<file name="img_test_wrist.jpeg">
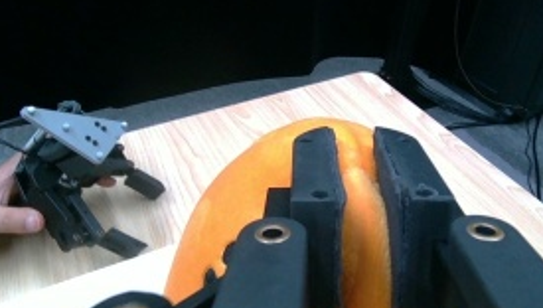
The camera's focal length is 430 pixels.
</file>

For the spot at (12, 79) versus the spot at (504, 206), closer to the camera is the spot at (504, 206).
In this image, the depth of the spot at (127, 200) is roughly 20 inches.
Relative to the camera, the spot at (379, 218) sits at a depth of 3 inches.
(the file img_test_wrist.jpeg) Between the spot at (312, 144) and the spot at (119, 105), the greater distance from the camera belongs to the spot at (119, 105).
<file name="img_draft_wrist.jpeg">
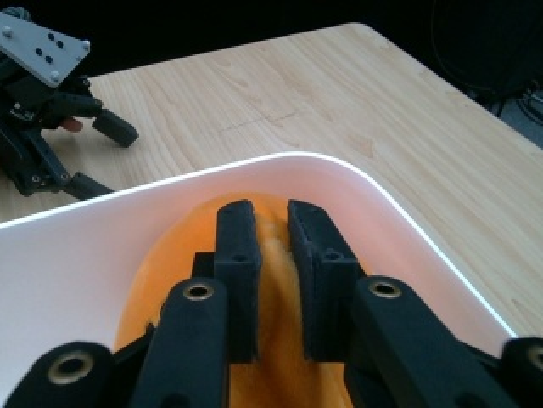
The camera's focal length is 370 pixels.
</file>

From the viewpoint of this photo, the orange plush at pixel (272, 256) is 4 inches away.
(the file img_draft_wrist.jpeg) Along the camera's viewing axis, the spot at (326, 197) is 7 inches out.
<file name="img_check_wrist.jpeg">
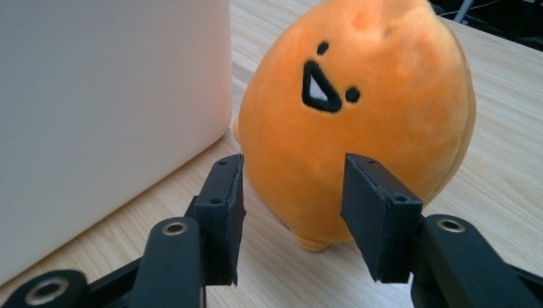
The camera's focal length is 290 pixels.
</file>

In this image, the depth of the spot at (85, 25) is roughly 4 inches.
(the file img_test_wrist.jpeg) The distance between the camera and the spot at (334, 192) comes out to 3 inches.
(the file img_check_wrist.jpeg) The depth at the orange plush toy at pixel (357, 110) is 4 inches.
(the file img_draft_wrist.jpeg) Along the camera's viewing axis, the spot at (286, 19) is 57 inches out.
